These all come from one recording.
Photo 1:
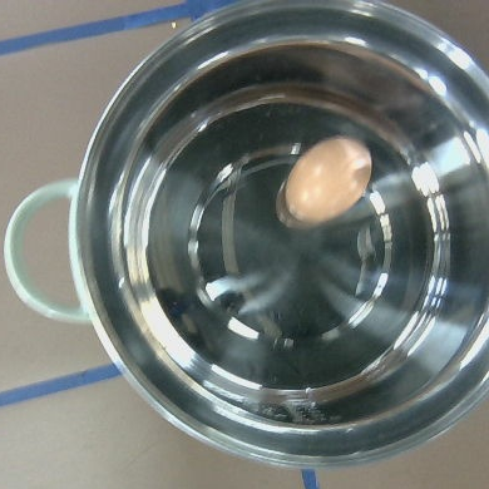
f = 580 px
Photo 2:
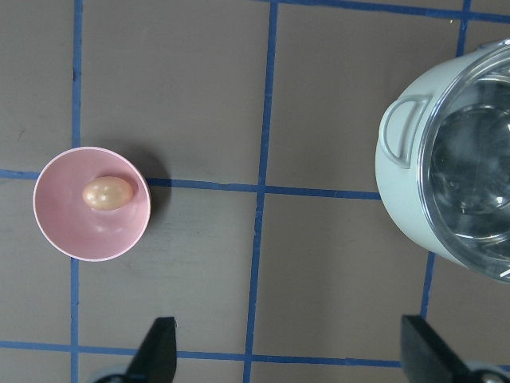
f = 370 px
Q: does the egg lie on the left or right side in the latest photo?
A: left
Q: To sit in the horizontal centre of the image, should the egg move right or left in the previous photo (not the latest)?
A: left
